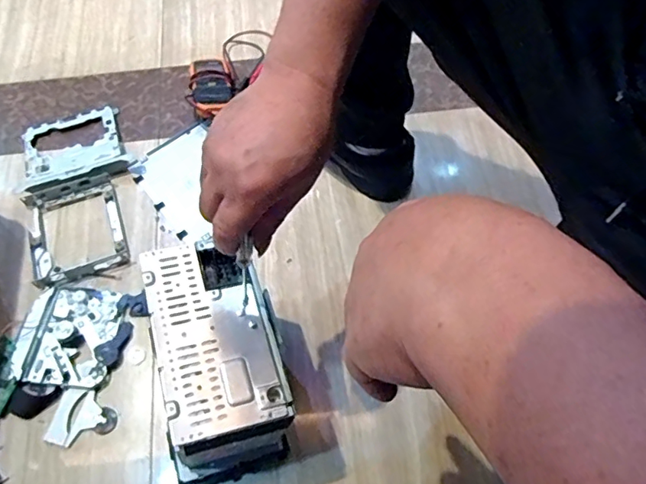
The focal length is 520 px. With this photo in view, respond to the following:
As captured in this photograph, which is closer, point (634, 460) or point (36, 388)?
point (634, 460)

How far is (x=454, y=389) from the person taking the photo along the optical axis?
0.145m

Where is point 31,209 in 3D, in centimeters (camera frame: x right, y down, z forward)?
(-42.6, -4.8, 73.0)

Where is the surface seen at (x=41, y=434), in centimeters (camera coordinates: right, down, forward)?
(-33.1, 22.7, 58.7)

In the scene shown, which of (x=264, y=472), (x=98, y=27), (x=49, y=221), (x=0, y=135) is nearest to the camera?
(x=264, y=472)

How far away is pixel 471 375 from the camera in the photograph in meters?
0.140

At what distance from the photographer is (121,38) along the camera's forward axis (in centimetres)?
89.8

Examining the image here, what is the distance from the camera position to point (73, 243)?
0.705m

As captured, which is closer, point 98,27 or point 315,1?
point 315,1

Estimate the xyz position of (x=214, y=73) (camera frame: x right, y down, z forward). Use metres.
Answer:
(-0.172, -0.267, 0.808)

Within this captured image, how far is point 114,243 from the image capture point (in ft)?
2.317

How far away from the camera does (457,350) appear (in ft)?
0.474

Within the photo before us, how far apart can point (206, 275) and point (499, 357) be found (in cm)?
37.8

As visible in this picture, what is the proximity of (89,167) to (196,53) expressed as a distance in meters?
0.290

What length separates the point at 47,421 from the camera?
59.3 cm

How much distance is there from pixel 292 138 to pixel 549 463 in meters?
0.243

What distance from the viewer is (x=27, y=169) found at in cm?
74.7

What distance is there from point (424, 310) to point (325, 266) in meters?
0.544

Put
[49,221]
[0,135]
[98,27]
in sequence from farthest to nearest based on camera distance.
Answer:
[98,27]
[0,135]
[49,221]

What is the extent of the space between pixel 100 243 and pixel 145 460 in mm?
296

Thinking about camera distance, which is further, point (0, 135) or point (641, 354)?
point (0, 135)

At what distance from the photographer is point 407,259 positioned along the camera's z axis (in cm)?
18.4

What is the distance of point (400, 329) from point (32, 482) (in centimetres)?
58.8
